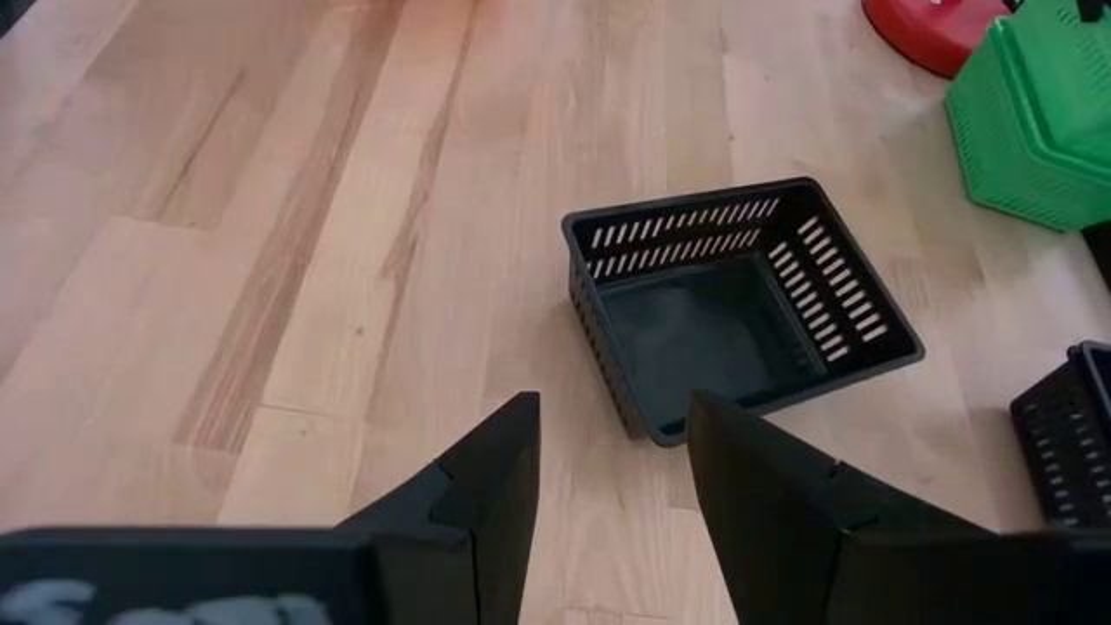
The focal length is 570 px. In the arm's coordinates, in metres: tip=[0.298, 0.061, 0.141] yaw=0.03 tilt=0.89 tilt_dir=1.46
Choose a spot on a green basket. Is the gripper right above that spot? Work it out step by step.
Green basket: pixel (1032, 181)
Spot straight below the gripper: (520, 532)
Offset right in the image ~ 0.340 m
Offset up in the image ~ 0.234 m
Image right, in the arm's axes = (cos(yaw), sin(yaw)) = (cos(0.03), sin(0.03)) = (1.000, 0.030)
Image up, in the arm's axes = (-sin(yaw), cos(yaw)) = (-0.030, 1.000)
Move = offset right * image right + offset up * image up = 0.340 * (1.000, 0.030) + 0.234 * (-0.030, 1.000) = (0.333, 0.244) m
Goal = tip + move = (0.298, 0.061) + (0.333, 0.244) = (0.631, 0.305) m
Distance to move = sqrt(0.333**2 + 0.244**2) = 0.413 m
Lined up (within 0.02 m)? 0.413 >= 0.02, so no
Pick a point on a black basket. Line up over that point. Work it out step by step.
Black basket: pixel (735, 304)
Spot straight below the gripper: (520, 532)
Offset right in the image ~ 0.117 m
Offset up in the image ~ 0.125 m
Image right, in the arm's axes = (cos(yaw), sin(yaw)) = (cos(0.03), sin(0.03)) = (1.000, 0.030)
Image up, in the arm's axes = (-sin(yaw), cos(yaw)) = (-0.030, 1.000)
Move = offset right * image right + offset up * image up = 0.117 * (1.000, 0.030) + 0.125 * (-0.030, 1.000) = (0.113, 0.129) m
Goal = tip + move = (0.298, 0.061) + (0.113, 0.129) = (0.411, 0.190) m
Distance to move = sqrt(0.113**2 + 0.129**2) = 0.171 m
Lined up already (within 0.02 m)? 0.171 >= 0.02, so no
